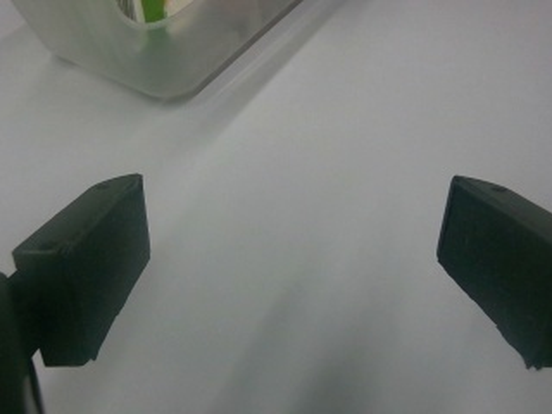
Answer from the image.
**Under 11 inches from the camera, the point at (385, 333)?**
yes

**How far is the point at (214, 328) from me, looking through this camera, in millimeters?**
142

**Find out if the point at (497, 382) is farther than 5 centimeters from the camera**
yes

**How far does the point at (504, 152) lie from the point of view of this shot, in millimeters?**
183

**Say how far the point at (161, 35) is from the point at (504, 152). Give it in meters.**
0.178

